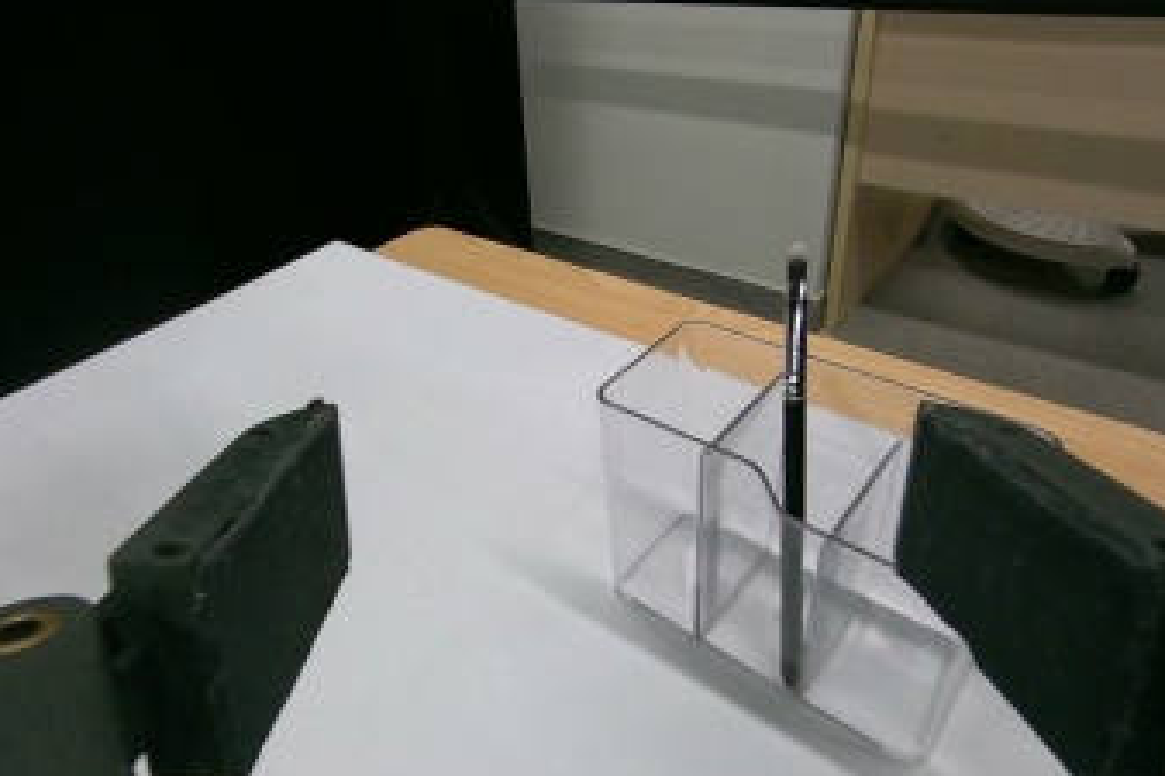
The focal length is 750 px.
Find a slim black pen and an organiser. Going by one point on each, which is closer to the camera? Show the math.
Slim black pen: at (794, 425), depth: about 25.4 cm
Organiser: at (694, 398), depth: about 29.1 cm
Compare the depths: 25.4 < 29.1
Answer: slim black pen
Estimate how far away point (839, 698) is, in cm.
24.8
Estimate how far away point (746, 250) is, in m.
1.586
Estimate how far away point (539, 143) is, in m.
1.778
